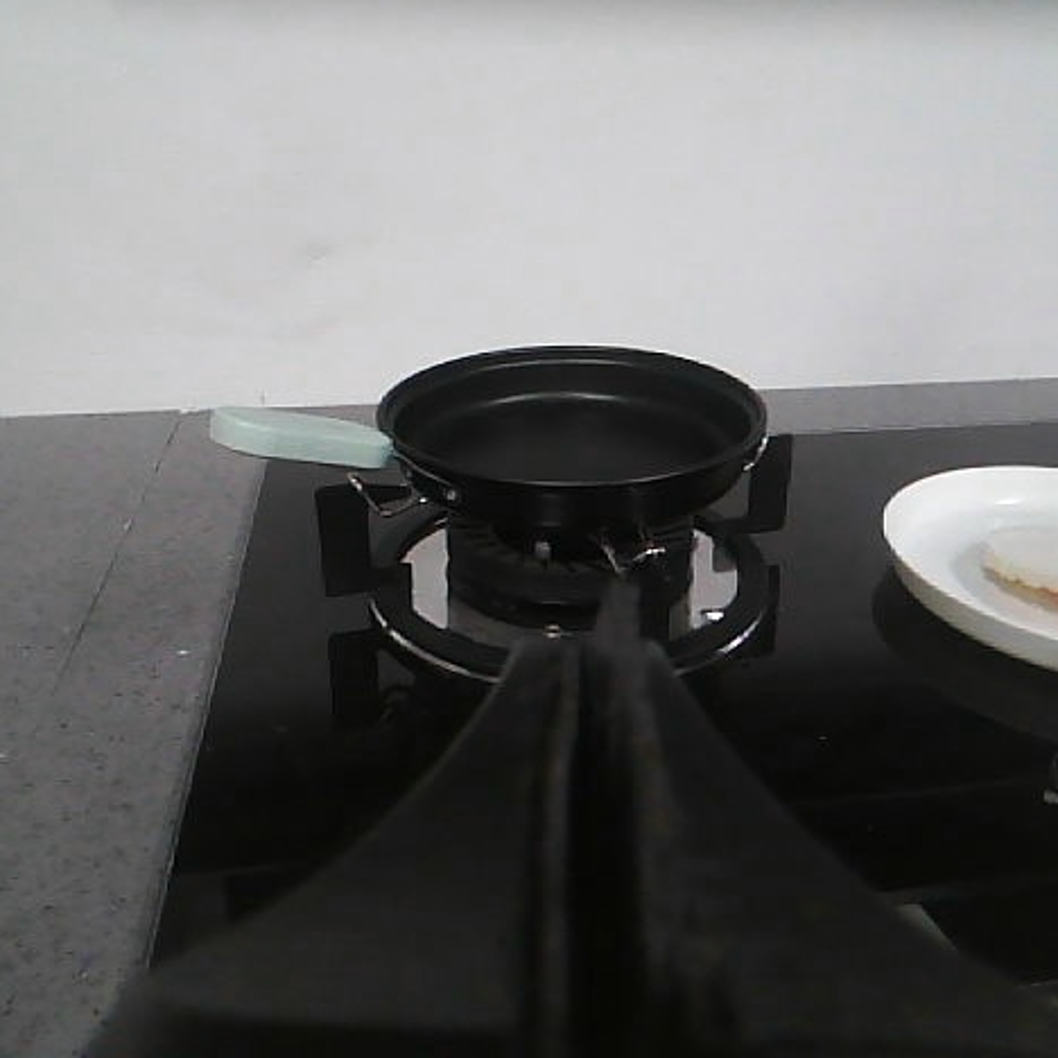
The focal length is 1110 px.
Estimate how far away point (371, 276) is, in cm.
70.2
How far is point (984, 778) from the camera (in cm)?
38.8
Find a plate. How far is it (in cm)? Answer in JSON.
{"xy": [941, 516], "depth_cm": 55.6}
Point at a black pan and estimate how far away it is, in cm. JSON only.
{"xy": [543, 437], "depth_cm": 52.6}
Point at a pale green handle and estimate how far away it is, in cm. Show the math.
Location: (276, 435)
Opposite edges: (210, 426), (391, 448)
Size in the image = √((391 − 210)² + (448 − 426)²) = 182 px
Actual size ≈ 6.4 cm
Distance from the camera = focal length × actual size / size in the image = 1110 × 6.4 / 182 = 39.0 cm
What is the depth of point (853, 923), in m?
0.067
